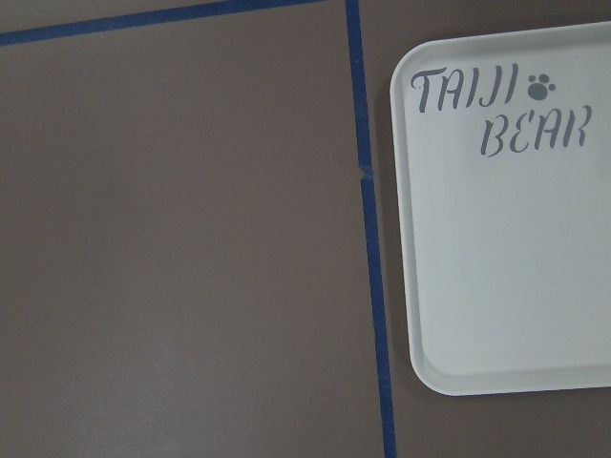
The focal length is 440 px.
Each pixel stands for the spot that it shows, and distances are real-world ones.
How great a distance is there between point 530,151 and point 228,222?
0.23m

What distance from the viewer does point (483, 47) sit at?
12.70 inches

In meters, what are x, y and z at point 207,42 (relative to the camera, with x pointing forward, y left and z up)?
(0.343, 0.076, 0.146)

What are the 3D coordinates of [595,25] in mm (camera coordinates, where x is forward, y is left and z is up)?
(312, -205, 146)

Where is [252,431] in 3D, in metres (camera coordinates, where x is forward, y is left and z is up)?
(0.369, 0.044, -0.167)

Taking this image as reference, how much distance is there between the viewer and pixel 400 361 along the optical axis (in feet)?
1.16

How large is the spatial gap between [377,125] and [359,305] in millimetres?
141

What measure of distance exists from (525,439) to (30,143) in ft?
1.53

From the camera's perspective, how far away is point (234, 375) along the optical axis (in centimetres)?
36.6

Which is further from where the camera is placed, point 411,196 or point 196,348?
point 196,348

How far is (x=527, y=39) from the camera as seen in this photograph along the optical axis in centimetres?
31.9

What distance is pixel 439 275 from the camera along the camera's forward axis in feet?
1.12

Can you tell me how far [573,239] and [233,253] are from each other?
10.24 inches

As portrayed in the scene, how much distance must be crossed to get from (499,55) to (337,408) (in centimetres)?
29.9

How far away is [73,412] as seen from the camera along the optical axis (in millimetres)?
381

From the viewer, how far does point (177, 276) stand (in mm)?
362

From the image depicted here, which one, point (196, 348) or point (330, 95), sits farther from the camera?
point (196, 348)

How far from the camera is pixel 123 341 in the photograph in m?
0.37

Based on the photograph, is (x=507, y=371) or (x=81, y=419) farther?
(x=81, y=419)

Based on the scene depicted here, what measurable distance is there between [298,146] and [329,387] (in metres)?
0.20

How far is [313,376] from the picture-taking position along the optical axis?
1.182ft
